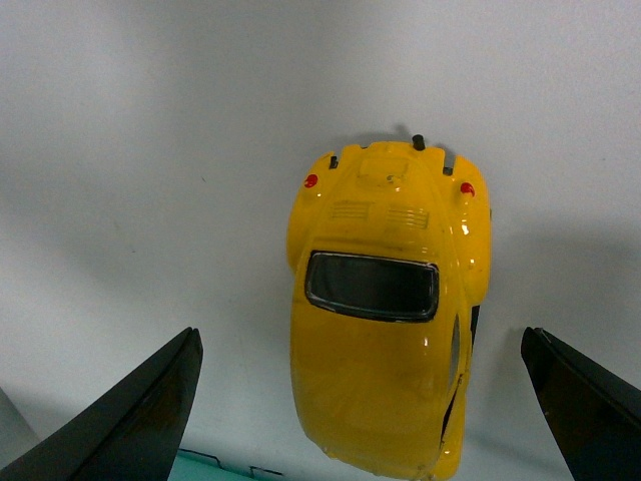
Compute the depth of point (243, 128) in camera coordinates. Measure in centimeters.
10.3
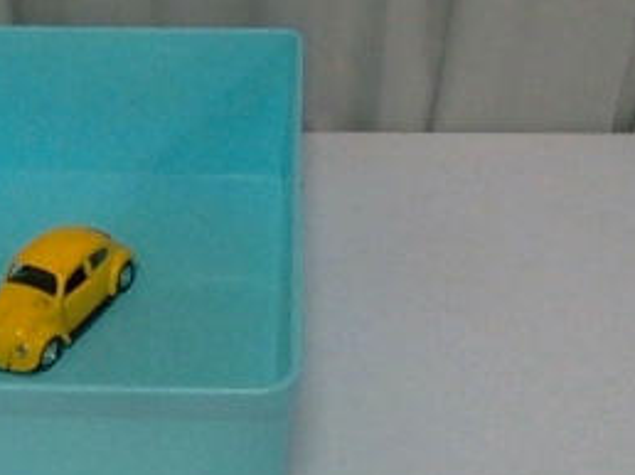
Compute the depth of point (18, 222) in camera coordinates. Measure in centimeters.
58.5
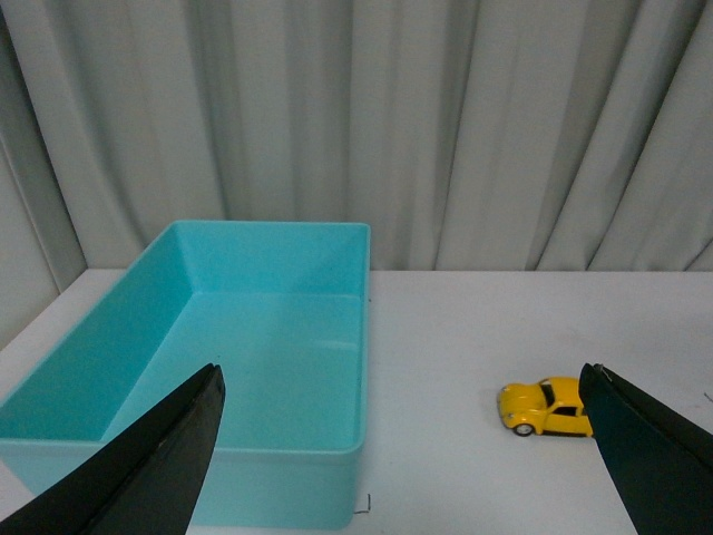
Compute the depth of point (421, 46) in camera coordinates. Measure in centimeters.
47.4
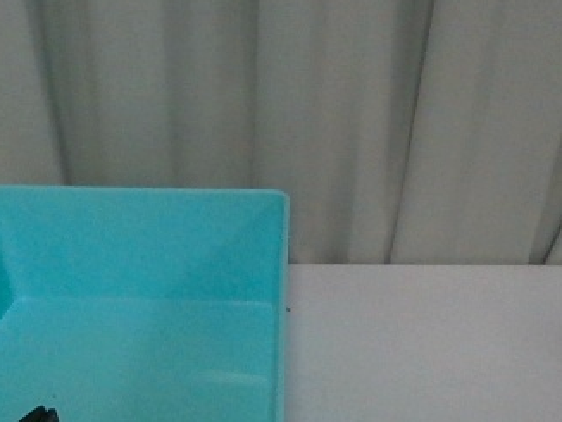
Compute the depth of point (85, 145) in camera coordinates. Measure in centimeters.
57.8
